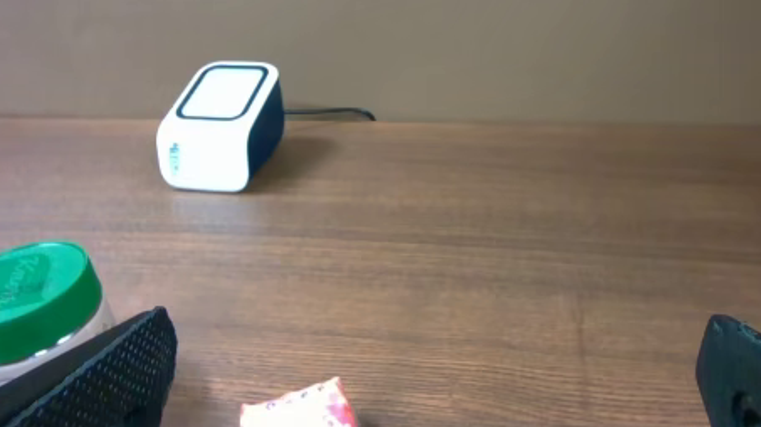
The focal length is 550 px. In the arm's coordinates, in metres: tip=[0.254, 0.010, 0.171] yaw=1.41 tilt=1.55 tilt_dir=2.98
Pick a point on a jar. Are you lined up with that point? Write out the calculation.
Jar: at (22, 308)
Spot straight below the gripper: below the picture
Gap right in the picture ≈ -0.196 m
Gap up in the picture ≈ 0.120 m
Picture right, in the arm's axes = (cos(yaw), sin(yaw)) = (cos(1.41), sin(1.41)) = (0.160, 0.987)
Picture up, in the arm's axes = (-sin(yaw), cos(yaw)) = (-0.987, 0.160)
Move = gap right × picture right + gap up × picture up = -0.196 × (0.160, 0.987) + 0.120 × (-0.987, 0.160) = (-0.150, -0.174) m
Target = tip + move = (0.254, 0.010) + (-0.150, -0.174) = (0.104, -0.164) m
Length of the move = √((-0.150)² + (-0.174)²) = 0.230 m
Lined up (within 0.02 m)? 0.230 ≥ 0.02, so no
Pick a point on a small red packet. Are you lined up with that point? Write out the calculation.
Small red packet: at (309, 417)
Spot straight below the gripper: below the picture
Gap right in the picture ≈ -0.063 m
Gap up in the picture ≈ 0.102 m
Picture right, in the arm's axes = (cos(yaw), sin(yaw)) = (cos(1.41), sin(1.41)) = (0.160, 0.987)
Picture up, in the arm's axes = (-sin(yaw), cos(yaw)) = (-0.987, 0.160)
Move = gap right × picture right + gap up × picture up = -0.063 × (0.160, 0.987) + 0.102 × (-0.987, 0.160) = (-0.111, -0.046) m
Target = tip + move = (0.254, 0.010) + (-0.111, -0.046) = (0.143, -0.036) m
Length of the move = √((-0.111)² + (-0.046)²) = 0.120 m
Lined up (within 0.02 m)? 0.120 ≥ 0.02, so no
